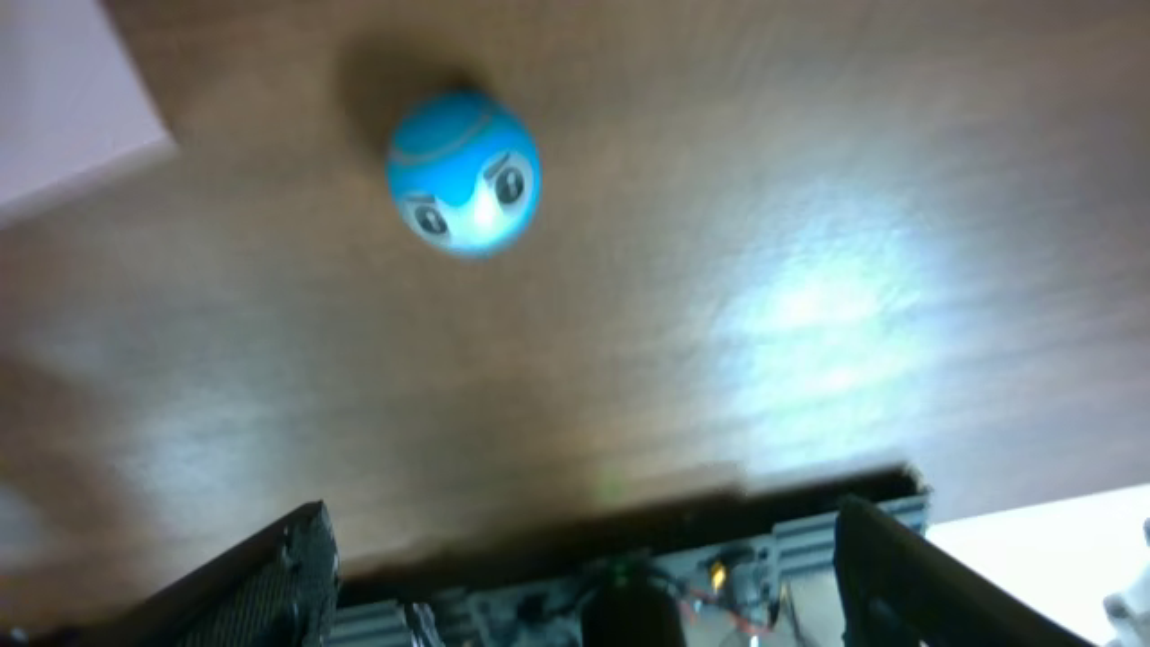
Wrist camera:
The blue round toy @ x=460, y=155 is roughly 5.9 centimetres across.
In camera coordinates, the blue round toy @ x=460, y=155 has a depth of 20.2 centimetres.
